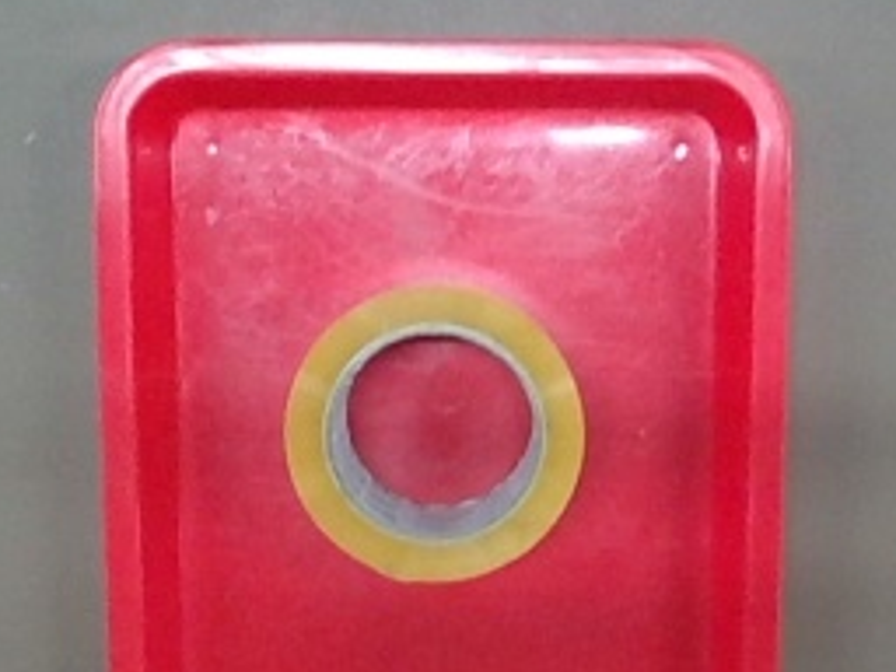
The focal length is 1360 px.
What gripper opening do I need for the tape at (407,537) (cm)? Roughly is fine. -> roughly 11 centimeters
What is the true 3D distance from the red tray at (428,642) to the tape at (407,537) (cm)? Roughly is fine. -> Around 8 centimeters.
Estimate how far from the lens the tape at (407,537) is. (Unit: cm) Roughly is fine. -> I'd say 51 centimeters.
What is the distance between the camera and the red tray at (428,642) (cm)? Roughly is fine. -> It's about 56 centimeters away.
